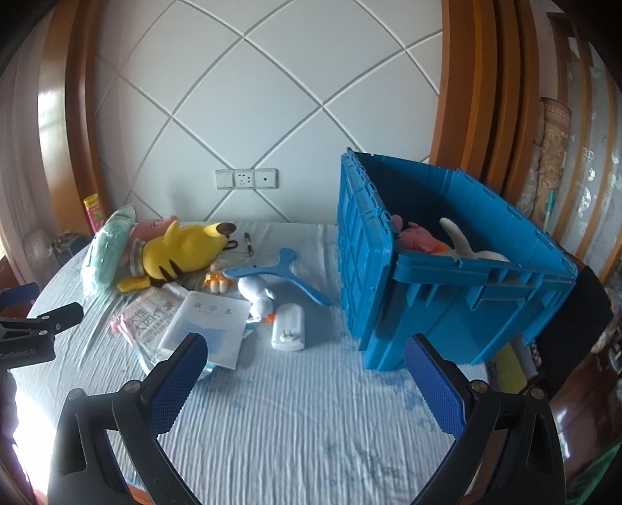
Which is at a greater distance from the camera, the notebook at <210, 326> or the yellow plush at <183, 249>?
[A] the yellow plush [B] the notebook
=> A
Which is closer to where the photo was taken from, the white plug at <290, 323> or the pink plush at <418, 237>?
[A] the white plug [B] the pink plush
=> A
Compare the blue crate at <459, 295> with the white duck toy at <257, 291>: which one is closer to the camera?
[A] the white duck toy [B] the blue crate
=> B
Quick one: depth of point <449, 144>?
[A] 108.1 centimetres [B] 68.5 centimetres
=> B
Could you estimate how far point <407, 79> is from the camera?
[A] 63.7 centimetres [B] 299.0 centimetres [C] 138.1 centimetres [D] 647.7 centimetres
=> A
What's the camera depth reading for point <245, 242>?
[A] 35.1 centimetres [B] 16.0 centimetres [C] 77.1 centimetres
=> C
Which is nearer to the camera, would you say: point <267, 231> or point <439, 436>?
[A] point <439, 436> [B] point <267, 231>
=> A
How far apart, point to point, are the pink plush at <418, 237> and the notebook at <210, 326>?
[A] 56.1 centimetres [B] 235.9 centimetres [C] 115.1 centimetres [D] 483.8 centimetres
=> A
